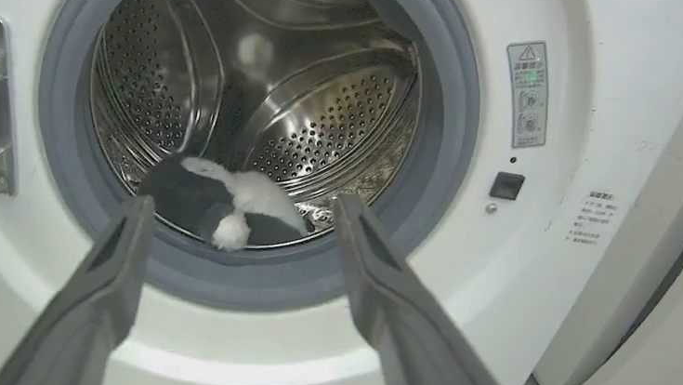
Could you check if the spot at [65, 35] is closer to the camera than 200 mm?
no
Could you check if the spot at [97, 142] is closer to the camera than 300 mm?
no
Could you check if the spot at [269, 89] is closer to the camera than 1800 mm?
yes
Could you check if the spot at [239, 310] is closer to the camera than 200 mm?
no
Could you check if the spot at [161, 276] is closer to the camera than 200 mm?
no
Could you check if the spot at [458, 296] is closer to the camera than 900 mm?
yes
